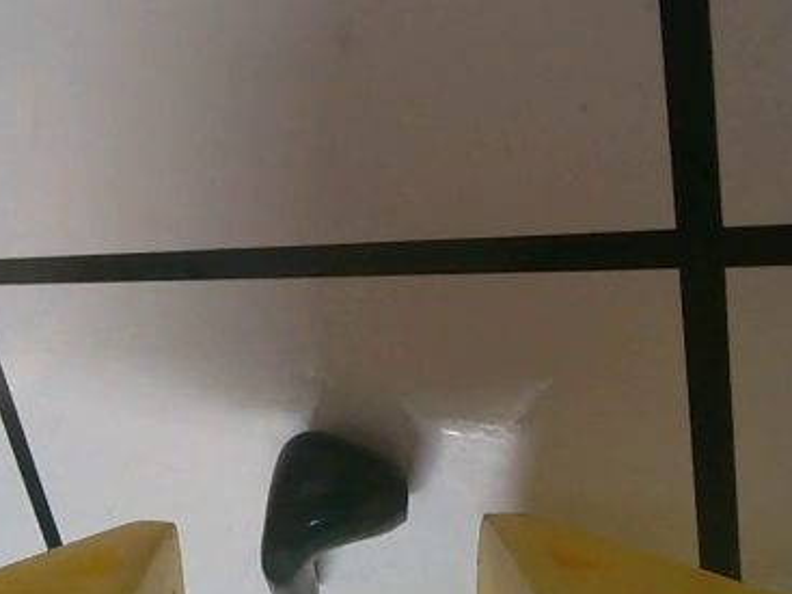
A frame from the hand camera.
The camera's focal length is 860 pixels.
Q: Which horizontal and vertical shift centers the end effector on the tile? Spell it out.
A: Six millimetres left and fifty-six millimetres up
Q: Needed: the hand-frame displacement taking the fingertips to the black earbud. Spell it out.
A: One millimetre right, two millimetres up and seven millimetres forward
Q: What depth does the camera see the tile at? Spell it out.
A: Eighty-eight millimetres
